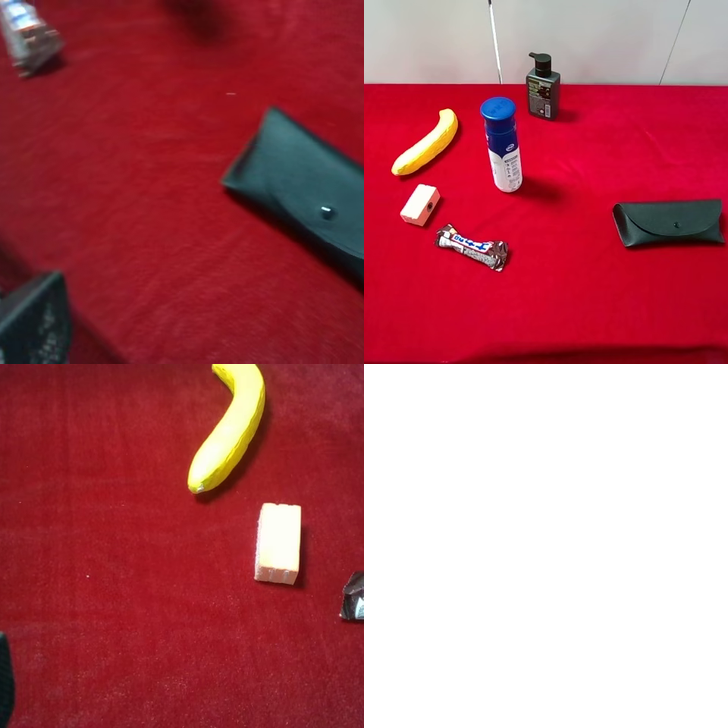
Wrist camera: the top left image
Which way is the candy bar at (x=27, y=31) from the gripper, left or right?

Left.

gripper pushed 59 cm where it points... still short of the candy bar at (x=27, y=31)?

No.

